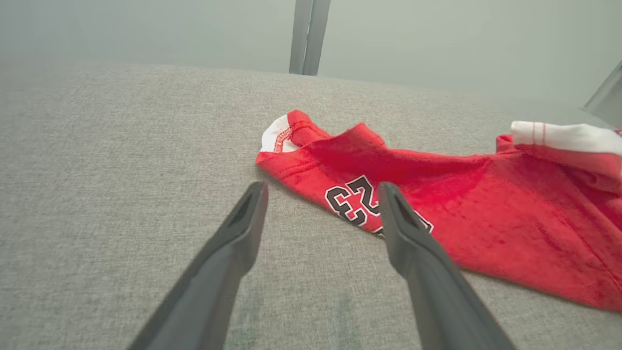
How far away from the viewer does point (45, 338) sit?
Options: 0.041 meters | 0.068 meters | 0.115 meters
0.115 meters

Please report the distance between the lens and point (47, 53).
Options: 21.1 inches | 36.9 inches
21.1 inches

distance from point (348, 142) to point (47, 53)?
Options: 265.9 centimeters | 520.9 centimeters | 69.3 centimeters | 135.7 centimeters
69.3 centimeters

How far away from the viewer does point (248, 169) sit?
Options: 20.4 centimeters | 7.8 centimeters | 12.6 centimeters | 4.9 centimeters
20.4 centimeters

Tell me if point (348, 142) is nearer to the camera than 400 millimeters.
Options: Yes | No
Yes

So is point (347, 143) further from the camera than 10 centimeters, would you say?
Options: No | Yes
Yes

